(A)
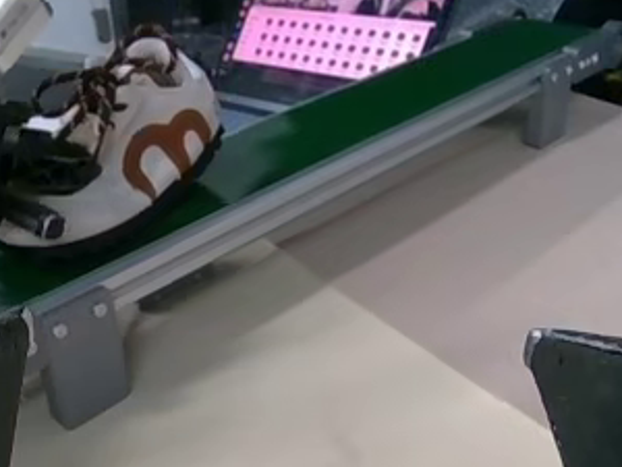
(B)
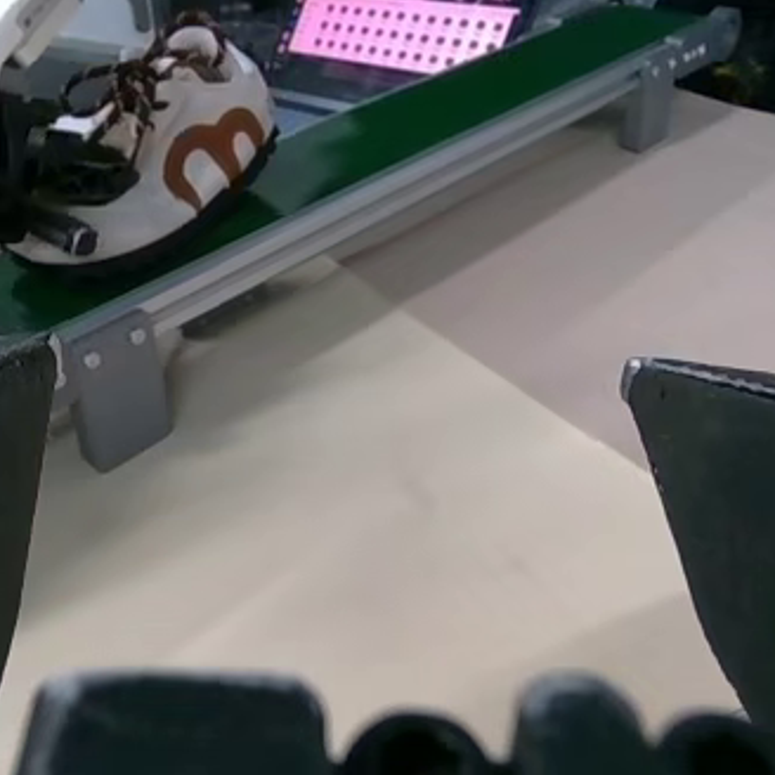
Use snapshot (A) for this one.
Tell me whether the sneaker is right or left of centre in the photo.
Left.
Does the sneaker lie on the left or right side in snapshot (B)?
Left.
